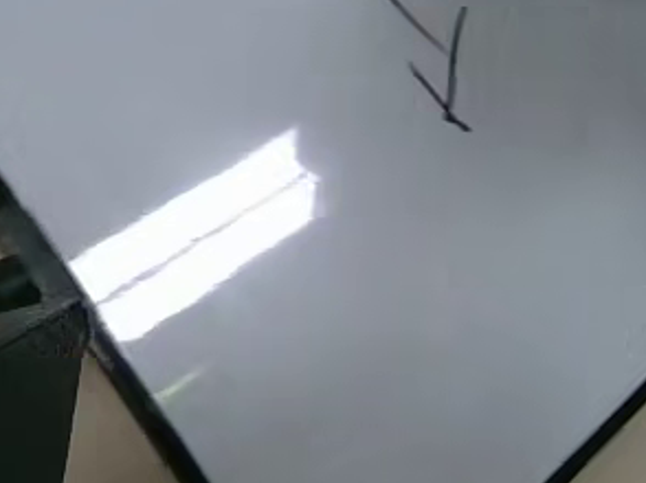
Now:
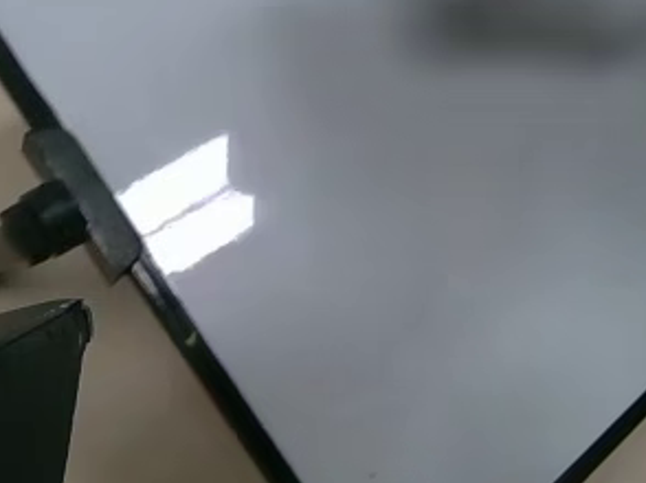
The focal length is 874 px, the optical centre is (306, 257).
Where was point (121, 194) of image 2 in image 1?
[75, 262]
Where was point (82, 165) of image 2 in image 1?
[36, 241]
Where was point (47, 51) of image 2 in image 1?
[6, 134]
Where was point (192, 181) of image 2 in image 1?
[143, 252]
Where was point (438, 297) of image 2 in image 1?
[380, 356]
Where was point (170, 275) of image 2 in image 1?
[123, 343]
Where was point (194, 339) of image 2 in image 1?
[147, 406]
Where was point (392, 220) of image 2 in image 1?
[336, 284]
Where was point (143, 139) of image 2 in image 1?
[97, 214]
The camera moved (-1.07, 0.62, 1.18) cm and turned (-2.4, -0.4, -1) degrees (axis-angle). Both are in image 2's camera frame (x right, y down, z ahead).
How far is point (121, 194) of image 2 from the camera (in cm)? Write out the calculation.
Match in image 1: (75, 262)
Lens distortion: small
Corrected for the turn = (75, 262) rotated by (2.4, 0.4, 1) degrees = (82, 221)
Shift in x = 82 − 121 = -39 px
Pixels from centre = 82 − 306 = -224 px
Depth = (focal length × move right − pixels from centre × move ahead) / shift = (874 × (-1.07) − (-224) × 1.18) / (-39) = (-935.18 − (-264.32)) / (-39) = -670.86 / (-39) = 17.2 cm
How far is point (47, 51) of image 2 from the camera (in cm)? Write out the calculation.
Match in image 1: (6, 134)
Lens distortion: small
Corrected for the turn = (6, 134) rotated by (2.4, 0.4, 1) degrees = (13, 92)
Shift in y = 92 − 51 = 41 px
Pixels from centre = 92 − 257 = -165 px
Depth = (focal length × move down − pixels from centre × move ahead) / shift = (874 × 0.62 − (-165) × 1.18) / 41 = (541.88 − (-194.7)) / 41 = 736.58 / 41 = 18.0 cm
